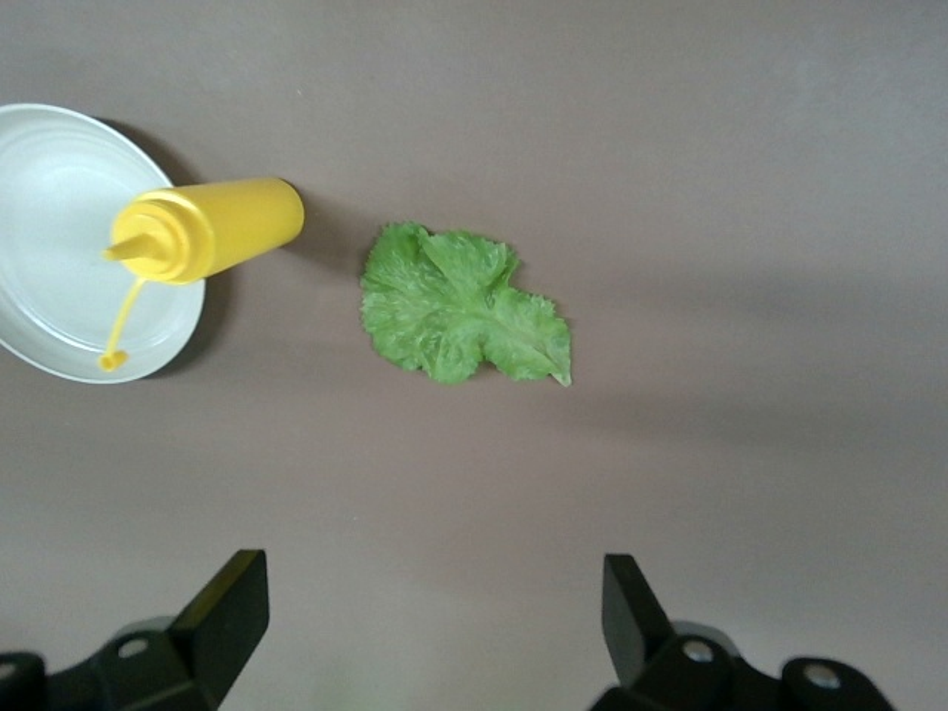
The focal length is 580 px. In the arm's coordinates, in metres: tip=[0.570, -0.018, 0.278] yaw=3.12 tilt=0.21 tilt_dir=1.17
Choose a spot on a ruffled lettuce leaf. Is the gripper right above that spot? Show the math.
Ruffled lettuce leaf: at (461, 307)
Spot straight below the gripper: (487, 329)
Error right in the image ≈ -0.019 m
Error up in the image ≈ 0.015 m
Image right, in the arm's axes = (cos(yaw), sin(yaw)) = (cos(3.12), sin(3.12)) = (-1.000, 0.022)
Image up, in the arm's axes = (-sin(yaw), cos(yaw)) = (-0.022, -1.000)
Move = error right × image right + error up × image up = -0.019 × (-1.000, 0.022) + 0.015 × (-0.022, -1.000) = (0.019, -0.015) m
New position = tip + move = (0.570, -0.018) + (0.019, -0.015) = (0.589, -0.033) m
Length of the move = √(0.019² + (-0.015)²) = 0.024 m
Lined up (within 0.02 m)? 0.024 ≥ 0.02, so no
